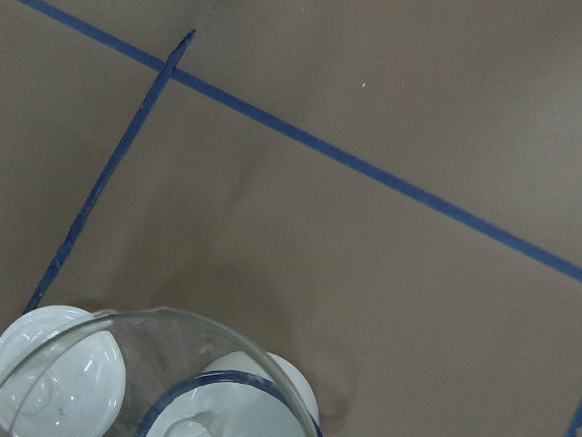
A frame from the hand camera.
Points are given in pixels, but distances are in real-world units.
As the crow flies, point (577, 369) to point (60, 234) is 15.9 inches.
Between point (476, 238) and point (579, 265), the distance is 3.0 inches.
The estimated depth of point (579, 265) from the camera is 13.8 inches.
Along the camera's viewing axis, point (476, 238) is 14.1 inches out.
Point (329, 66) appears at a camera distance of 14.9 inches.
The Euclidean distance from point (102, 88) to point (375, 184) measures 9.2 inches.
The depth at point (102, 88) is 15.1 inches.
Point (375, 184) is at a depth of 14.4 inches.
